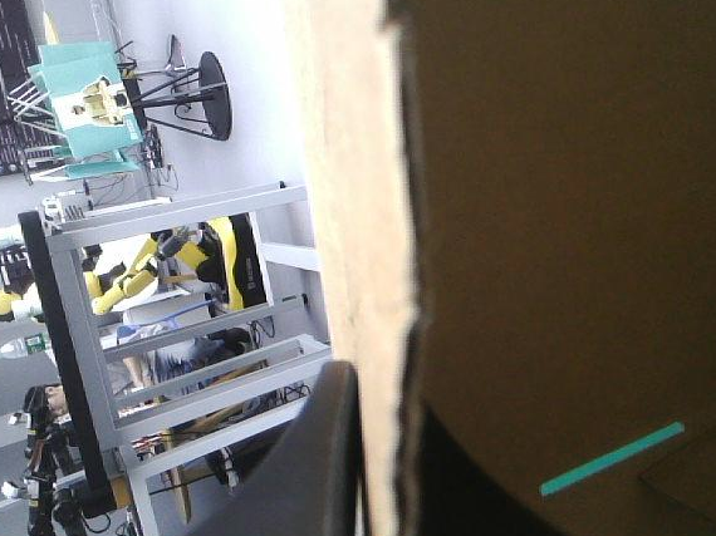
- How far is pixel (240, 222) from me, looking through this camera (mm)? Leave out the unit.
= 3371
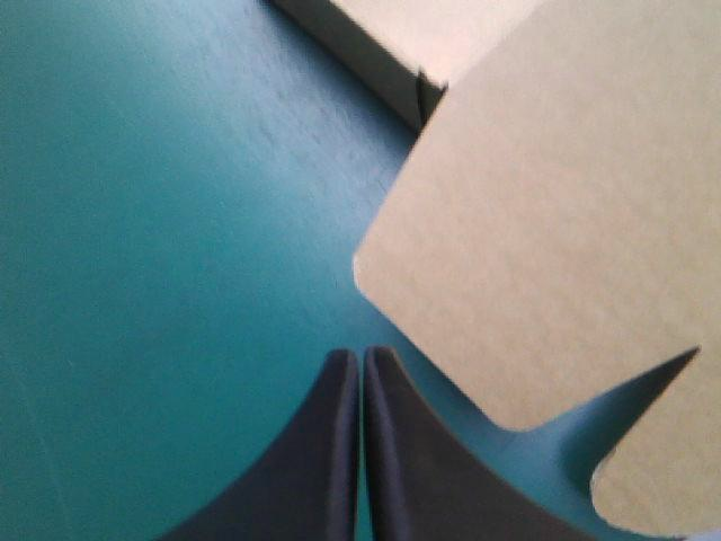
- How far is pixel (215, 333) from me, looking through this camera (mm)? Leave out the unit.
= 360
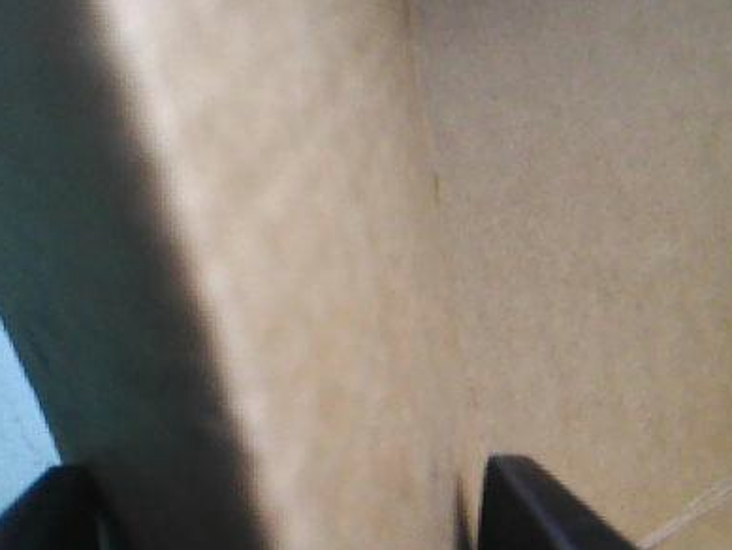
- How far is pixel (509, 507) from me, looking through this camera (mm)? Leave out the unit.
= 106
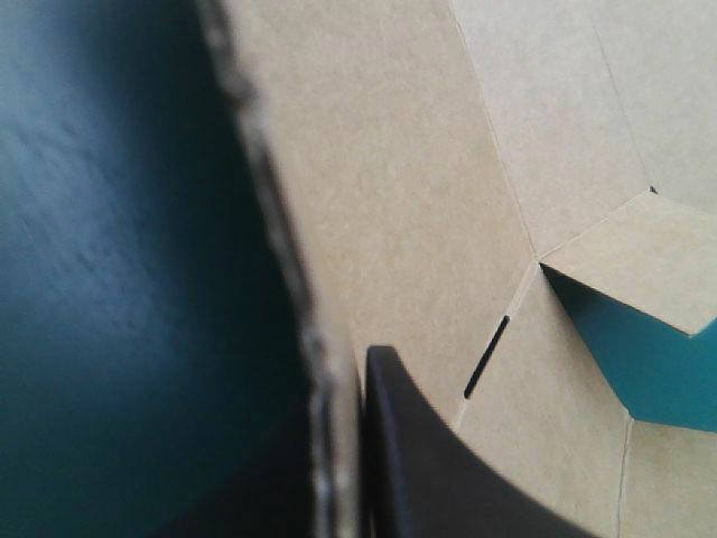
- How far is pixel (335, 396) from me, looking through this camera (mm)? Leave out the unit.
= 95
